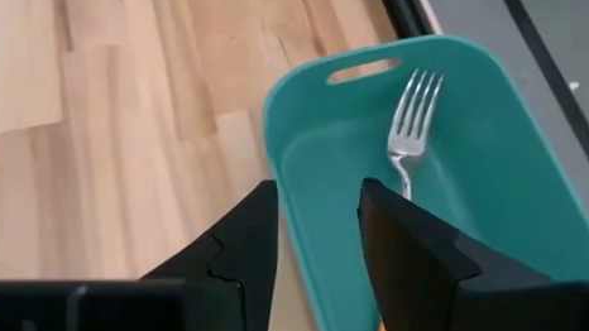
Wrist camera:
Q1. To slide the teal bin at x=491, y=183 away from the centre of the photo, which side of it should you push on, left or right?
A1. left

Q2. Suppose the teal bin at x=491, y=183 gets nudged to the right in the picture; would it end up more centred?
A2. no

